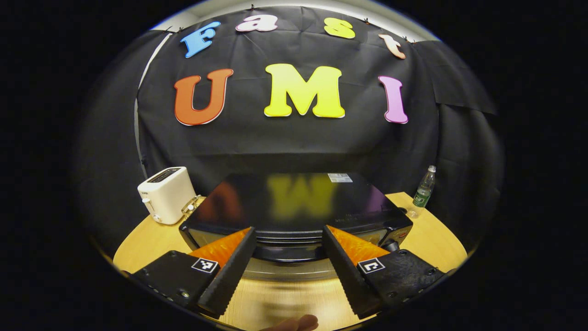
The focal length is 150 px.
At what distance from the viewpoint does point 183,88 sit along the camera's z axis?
420 mm

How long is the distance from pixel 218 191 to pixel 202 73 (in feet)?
2.026

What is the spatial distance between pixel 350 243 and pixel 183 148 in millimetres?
676

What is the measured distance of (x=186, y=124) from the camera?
1.547ft

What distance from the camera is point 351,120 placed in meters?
0.519

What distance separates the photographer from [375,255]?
7.1 centimetres

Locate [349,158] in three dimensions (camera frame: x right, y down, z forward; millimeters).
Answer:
(237, -48, 568)

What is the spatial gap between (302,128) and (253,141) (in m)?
0.191

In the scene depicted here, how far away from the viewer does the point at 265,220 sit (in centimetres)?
15.8

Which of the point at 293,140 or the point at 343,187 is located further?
the point at 293,140

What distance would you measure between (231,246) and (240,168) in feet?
1.624

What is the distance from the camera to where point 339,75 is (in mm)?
465

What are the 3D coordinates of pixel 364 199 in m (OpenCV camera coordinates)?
(0.110, 0.052, 0.196)

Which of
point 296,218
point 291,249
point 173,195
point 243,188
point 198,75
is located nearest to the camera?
point 291,249

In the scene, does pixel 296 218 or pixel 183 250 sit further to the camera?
pixel 183 250

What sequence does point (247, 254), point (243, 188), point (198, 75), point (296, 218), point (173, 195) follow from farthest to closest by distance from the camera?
1. point (198, 75)
2. point (173, 195)
3. point (243, 188)
4. point (296, 218)
5. point (247, 254)

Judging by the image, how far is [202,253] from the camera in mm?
75

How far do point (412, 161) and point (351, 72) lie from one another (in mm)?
603

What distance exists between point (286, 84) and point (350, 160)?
0.426 metres

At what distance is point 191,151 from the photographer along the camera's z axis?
1.682 ft

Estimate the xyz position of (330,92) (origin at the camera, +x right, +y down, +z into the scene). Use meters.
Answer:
(0.152, -0.340, 0.487)

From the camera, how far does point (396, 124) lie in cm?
52.4

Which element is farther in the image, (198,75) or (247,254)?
(198,75)
